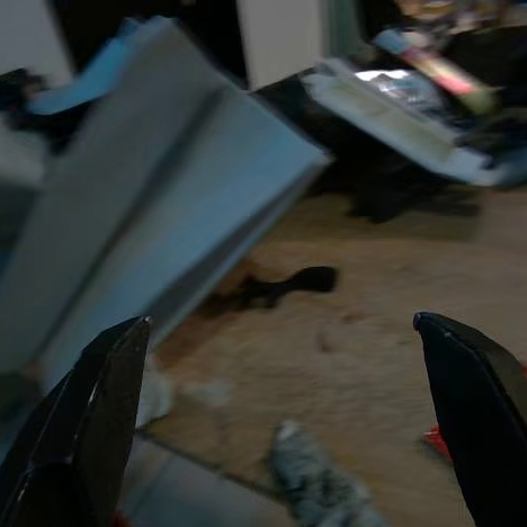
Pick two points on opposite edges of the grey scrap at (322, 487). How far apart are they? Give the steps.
Actual size ≈ 2.9 cm
Edge pixels: (288, 507), (347, 474)
Apparent size = √((347 − 288)² + (507 − 474)²) = 68 px
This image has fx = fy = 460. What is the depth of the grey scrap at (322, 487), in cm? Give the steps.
Depth = focal length × actual size / apparent size = 460 × 2.9 / 68 = 19.6 cm
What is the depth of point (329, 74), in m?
0.386
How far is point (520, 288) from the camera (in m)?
0.273
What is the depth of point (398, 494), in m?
0.189
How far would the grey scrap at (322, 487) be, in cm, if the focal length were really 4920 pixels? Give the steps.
Depth = focal length × actual size / apparent size = 4920 × 2.9 / 68 = 209.8 cm
